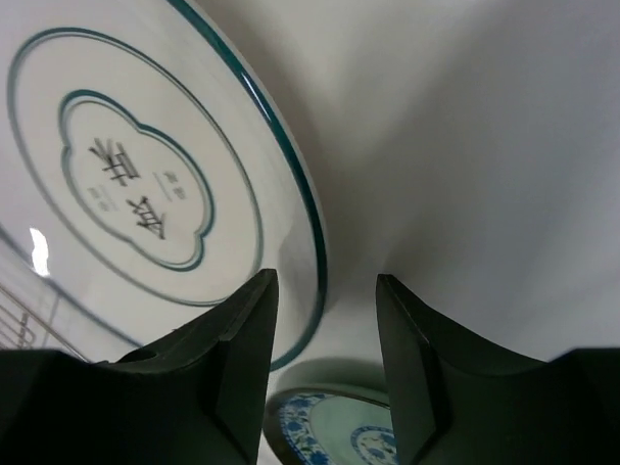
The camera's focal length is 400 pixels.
Query: Gripper aimed at the plate near x=150, y=158, within 4 cm?
Result: no
Query: What depth would a depth sensor at the camera report for the plate near x=150, y=158 in centimetres?
Result: 16.6 cm
